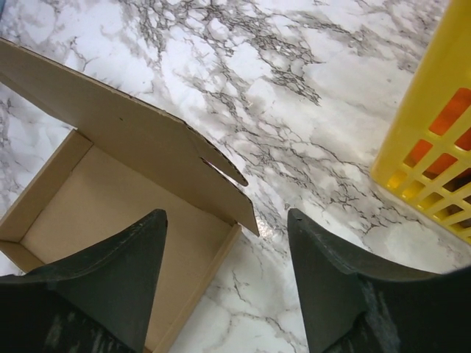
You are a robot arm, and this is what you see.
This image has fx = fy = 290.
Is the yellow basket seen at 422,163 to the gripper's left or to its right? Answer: Right.
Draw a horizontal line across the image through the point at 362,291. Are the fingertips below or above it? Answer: Above.
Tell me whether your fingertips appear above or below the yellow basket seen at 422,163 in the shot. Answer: Below.
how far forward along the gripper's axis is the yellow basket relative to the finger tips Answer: 0.047m.
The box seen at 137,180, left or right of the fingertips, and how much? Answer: 0.098m left.
